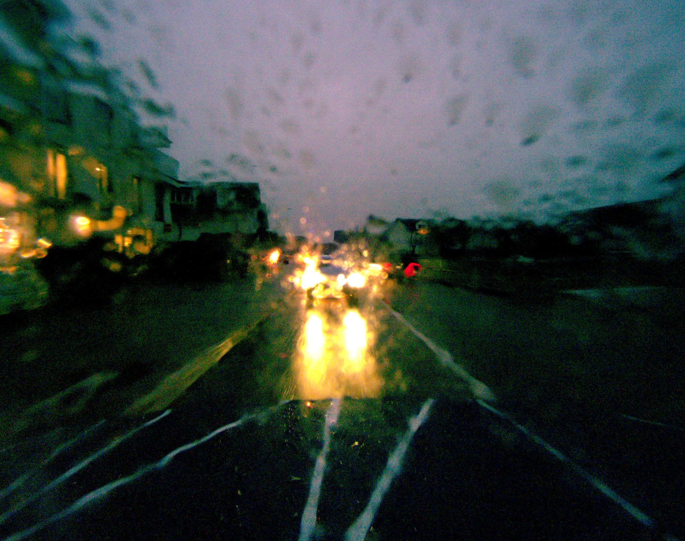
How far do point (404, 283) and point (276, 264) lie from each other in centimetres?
1837

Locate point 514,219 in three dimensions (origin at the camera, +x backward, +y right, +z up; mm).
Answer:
(-25859, 15704, 4697)

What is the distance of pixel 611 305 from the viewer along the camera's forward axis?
7.71 m

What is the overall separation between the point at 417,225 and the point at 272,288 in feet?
169

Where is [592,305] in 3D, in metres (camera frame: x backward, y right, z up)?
(-7.70, 6.69, -0.92)

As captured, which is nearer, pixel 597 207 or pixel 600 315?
pixel 600 315

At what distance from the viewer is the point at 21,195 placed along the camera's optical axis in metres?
9.78

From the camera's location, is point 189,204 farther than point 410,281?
Yes

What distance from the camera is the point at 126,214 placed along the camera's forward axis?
15416mm

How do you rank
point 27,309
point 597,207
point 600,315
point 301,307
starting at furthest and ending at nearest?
1. point 597,207
2. point 301,307
3. point 600,315
4. point 27,309

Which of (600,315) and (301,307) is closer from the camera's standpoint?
(600,315)

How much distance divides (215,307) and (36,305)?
3.85 m

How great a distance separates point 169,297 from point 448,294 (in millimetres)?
10327

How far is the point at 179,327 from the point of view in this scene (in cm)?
626

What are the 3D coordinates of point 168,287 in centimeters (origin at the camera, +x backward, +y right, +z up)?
(-1162, -730, -70)

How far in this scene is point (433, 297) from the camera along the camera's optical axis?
10.6 metres

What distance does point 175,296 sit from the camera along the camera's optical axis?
9.96m

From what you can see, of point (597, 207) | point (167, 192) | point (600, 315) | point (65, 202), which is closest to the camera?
point (600, 315)

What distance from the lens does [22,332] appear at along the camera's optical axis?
17.6 feet

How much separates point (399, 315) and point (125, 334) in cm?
628

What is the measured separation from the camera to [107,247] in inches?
551

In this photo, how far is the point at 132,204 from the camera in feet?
53.1

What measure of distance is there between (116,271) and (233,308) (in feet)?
11.0
